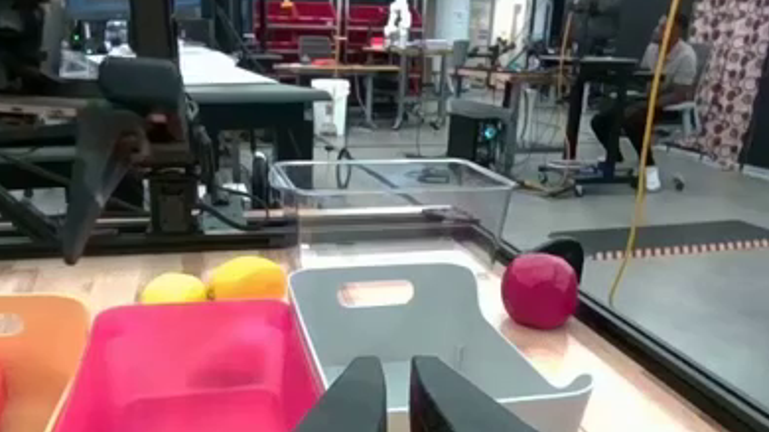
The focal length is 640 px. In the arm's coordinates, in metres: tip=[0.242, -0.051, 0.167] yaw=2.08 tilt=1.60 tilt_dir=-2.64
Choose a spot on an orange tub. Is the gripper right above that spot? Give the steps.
Orange tub: at (32, 326)
Where the gripper would land: below the image
Offset right in the image ≈ -0.198 m
Offset up in the image ≈ 0.273 m
Image right, in the arm's axes = (cos(yaw), sin(yaw)) = (cos(2.08), sin(2.08)) = (-0.487, 0.873)
Image up, in the arm's axes = (-sin(yaw), cos(yaw)) = (-0.873, -0.487)
Move = offset right · image right + offset up · image up = -0.198 · (-0.487, 0.873) + 0.273 · (-0.873, -0.487) = (-0.142, -0.306) m
Goal = tip + move = (0.242, -0.051) + (-0.142, -0.306) = (0.100, -0.357) m
Length of the move = √((-0.142)² + (-0.306)²) = 0.337 m
Lined up (within 0.02 m)? 0.337 ≥ 0.02, so no
